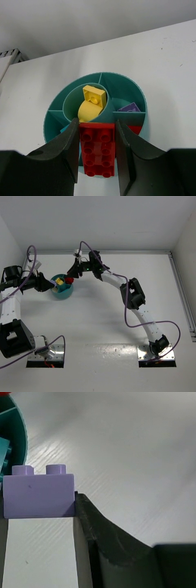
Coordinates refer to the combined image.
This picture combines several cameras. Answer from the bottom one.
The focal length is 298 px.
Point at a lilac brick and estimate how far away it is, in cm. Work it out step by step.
Location: (39, 495)
Edge pixels: (3, 492), (74, 490)
Size in pixels = √((74 - 3)² + (492 - 490)²) = 71 px
Actual size ≈ 3.1 cm
Distance = focal length · actual size / size in pixels = 298 · 3.1 / 71 = 13.0 cm
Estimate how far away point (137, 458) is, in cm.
43.6
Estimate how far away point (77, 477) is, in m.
0.396
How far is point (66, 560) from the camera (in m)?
0.363
